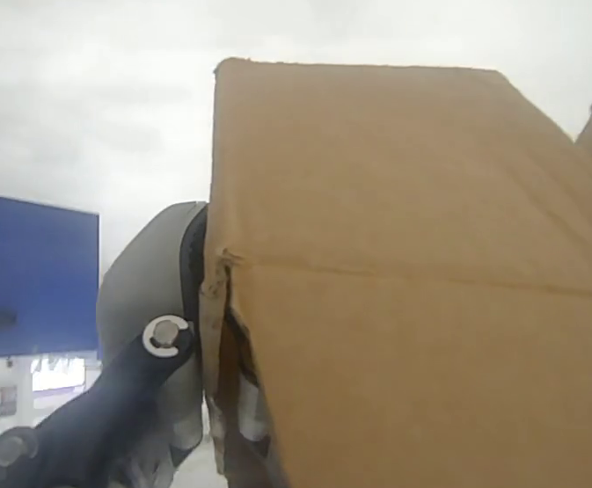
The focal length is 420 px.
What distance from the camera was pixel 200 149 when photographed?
38.3 cm

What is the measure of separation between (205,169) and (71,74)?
0.19 m

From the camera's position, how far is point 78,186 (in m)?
0.44

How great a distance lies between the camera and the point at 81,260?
57.0cm

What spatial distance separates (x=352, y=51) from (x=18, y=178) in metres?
0.35

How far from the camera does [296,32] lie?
24.4 cm

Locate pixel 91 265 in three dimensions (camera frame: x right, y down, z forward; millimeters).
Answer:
(-302, 33, 589)

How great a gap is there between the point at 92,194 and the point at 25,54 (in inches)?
10.42

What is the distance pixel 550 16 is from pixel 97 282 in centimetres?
59.1

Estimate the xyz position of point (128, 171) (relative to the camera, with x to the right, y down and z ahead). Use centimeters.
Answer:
(-17.1, -7.6, 41.4)

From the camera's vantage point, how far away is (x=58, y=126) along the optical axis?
12.07 inches

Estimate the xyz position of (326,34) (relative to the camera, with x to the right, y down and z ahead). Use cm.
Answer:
(1.8, -12.2, 25.1)

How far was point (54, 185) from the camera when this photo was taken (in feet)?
1.39

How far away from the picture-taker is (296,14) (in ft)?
0.75

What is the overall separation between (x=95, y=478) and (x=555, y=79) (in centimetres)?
38.4

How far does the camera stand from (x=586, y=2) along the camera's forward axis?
250mm

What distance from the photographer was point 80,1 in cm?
19.4
